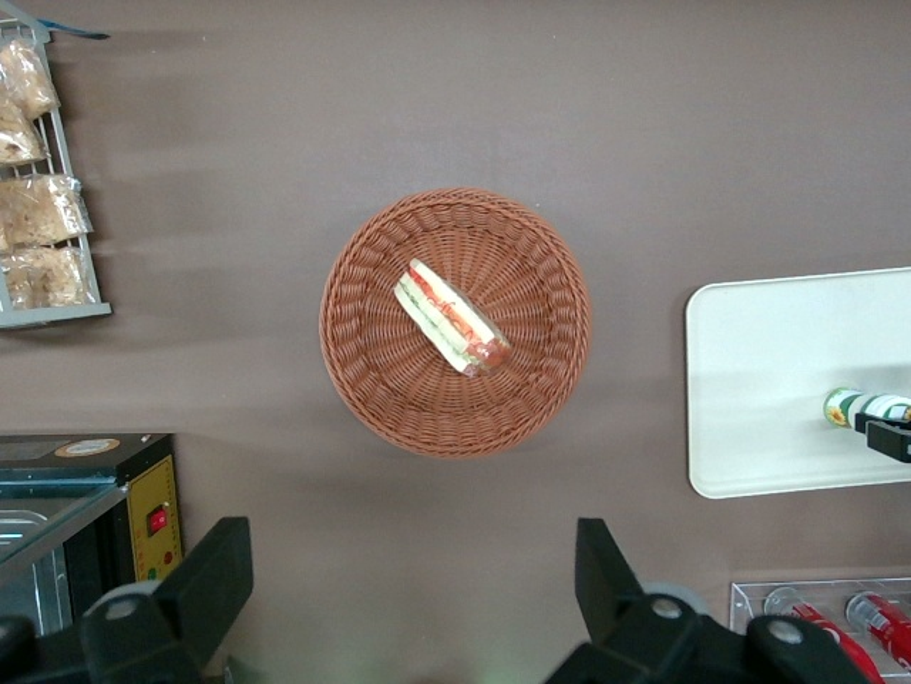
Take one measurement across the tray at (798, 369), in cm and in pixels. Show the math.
True size ≈ 25.2 cm
Opposite edges: (791, 278), (809, 488)
Size in the image = sqrt((809 - 791)^2 + (488 - 278)^2) = 211 px
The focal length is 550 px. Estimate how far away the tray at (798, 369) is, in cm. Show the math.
Distance = focal length * true size / size in the image = 550 * 25.2 / 211 = 65.7 cm
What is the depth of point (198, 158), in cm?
58.9
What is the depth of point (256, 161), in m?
0.591
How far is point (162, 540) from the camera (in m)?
0.614
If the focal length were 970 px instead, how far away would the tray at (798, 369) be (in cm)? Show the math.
Distance = focal length * true size / size in the image = 970 * 25.2 / 211 = 115.8 cm
